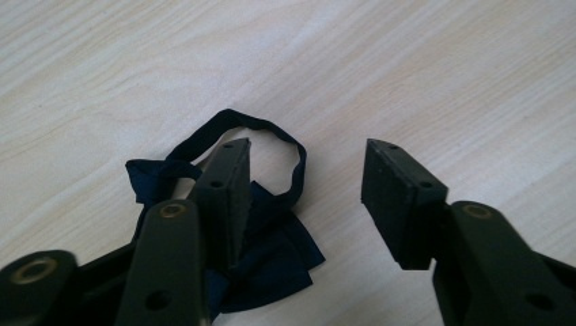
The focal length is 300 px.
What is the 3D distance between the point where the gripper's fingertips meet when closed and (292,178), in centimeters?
2.5

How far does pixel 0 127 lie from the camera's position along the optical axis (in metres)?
0.149

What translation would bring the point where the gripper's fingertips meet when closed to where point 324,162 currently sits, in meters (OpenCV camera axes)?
(0.007, -0.002, 0.030)

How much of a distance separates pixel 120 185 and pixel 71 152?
0.031 metres

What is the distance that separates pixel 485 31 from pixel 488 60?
0.047 feet

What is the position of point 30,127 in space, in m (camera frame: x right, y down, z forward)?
(-0.131, -0.018, 0.149)

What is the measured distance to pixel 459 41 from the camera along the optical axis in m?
0.143

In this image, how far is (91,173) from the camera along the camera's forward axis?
0.146 meters

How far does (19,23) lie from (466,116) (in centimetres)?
23.1

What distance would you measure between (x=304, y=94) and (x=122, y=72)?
0.093 metres

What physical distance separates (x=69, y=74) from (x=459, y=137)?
0.645ft

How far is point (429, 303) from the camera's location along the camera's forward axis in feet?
0.441

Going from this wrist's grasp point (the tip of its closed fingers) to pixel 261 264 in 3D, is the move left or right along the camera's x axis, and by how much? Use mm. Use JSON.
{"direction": "left", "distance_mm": 21}

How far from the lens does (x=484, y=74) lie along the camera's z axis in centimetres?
14.1

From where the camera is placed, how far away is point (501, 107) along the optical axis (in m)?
0.140

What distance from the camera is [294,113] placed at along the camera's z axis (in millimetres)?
144

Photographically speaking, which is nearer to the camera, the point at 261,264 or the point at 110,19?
the point at 261,264

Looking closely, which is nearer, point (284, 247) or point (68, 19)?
point (284, 247)

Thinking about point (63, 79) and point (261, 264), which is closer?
point (261, 264)

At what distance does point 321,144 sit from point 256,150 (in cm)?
3.2

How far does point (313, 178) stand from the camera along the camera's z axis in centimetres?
14.1

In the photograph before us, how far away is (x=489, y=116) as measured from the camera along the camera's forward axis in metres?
0.140

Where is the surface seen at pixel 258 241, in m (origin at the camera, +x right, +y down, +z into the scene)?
(-0.013, 0.034, 0.128)

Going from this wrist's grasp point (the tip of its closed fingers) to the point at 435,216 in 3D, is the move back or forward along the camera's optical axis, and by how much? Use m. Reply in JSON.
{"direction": "back", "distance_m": 0.036}

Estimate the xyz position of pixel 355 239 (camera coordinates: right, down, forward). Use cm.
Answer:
(3.1, 3.6, 13.8)
